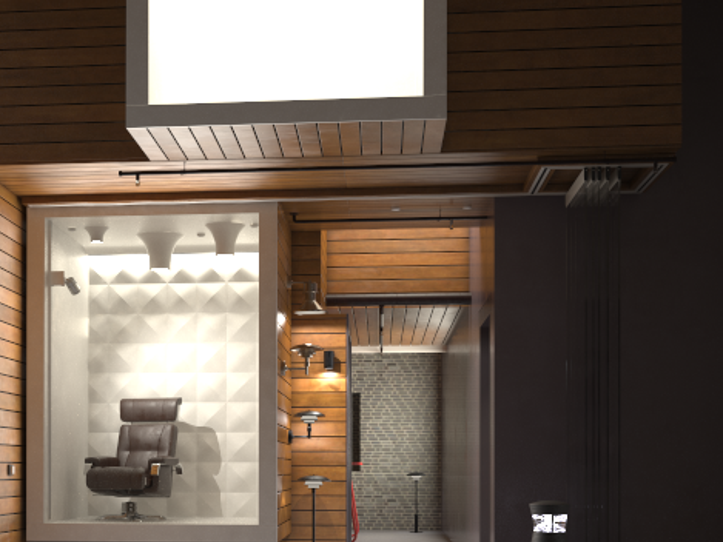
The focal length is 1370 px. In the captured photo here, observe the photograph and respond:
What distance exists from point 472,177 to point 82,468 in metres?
4.39

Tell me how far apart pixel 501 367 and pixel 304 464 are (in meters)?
2.39

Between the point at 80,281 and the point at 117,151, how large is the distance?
279cm

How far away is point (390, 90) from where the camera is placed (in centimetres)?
1049

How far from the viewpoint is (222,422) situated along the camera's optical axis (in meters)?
12.3

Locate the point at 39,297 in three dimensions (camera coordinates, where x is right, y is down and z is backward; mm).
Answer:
(-2568, 200, -10791)

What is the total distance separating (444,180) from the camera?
34.5 feet

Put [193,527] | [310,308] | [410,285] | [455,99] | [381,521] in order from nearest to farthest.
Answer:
[455,99]
[193,527]
[310,308]
[410,285]
[381,521]

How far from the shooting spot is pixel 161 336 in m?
12.4

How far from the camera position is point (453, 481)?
1646 centimetres

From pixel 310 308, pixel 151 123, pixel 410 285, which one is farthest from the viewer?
pixel 410 285

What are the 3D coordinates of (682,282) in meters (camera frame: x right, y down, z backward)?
(2.44, 0.11, -10.88)

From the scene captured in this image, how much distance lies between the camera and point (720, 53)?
11130mm

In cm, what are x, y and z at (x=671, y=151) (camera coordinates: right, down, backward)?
(208, -78, -975)

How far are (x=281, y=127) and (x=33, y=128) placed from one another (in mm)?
2020

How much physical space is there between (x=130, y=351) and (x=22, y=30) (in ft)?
11.7

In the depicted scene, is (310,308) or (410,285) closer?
(310,308)

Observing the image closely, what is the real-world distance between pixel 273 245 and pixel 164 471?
2.18 meters

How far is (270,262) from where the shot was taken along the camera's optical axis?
35.4 ft

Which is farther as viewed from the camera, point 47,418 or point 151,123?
point 47,418

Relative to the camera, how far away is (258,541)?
413 inches

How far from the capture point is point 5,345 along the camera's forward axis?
1024 centimetres

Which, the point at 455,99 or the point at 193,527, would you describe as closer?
the point at 455,99
